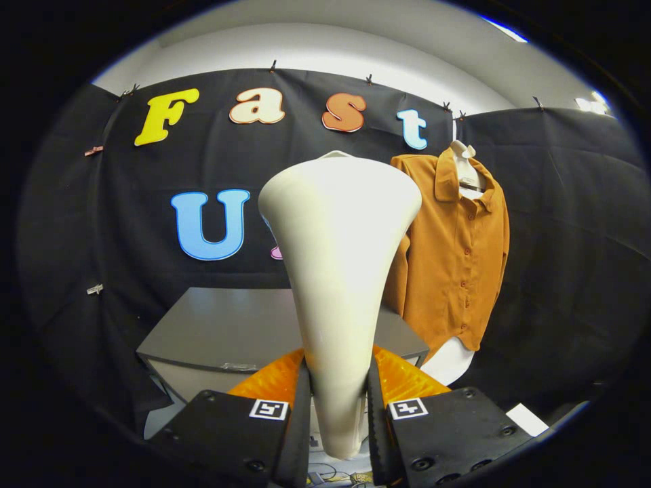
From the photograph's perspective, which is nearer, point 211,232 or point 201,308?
point 201,308

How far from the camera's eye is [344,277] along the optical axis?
0.338ft

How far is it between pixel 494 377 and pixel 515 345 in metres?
0.249

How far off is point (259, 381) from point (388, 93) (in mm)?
1333

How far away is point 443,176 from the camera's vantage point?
1.419ft

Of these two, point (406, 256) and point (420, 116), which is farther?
point (420, 116)

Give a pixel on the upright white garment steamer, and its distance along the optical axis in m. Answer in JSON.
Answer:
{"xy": [338, 258], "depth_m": 0.103}

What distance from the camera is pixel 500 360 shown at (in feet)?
2.288

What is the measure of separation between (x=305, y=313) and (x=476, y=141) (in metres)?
1.515

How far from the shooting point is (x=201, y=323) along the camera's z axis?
37.2 centimetres

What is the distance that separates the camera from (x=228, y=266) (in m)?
0.846

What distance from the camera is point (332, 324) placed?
102mm

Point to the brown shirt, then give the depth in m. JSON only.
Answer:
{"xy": [458, 258], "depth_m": 0.468}

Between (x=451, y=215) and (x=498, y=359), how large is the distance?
3.243 feet

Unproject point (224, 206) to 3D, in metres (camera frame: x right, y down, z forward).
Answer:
(-0.393, -0.170, 0.792)

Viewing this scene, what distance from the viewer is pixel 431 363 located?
0.493 metres

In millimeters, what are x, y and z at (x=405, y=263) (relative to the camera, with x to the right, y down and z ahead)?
(169, 48, 449)

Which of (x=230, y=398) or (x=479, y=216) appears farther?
(x=479, y=216)

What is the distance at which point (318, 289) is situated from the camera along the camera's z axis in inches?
4.10
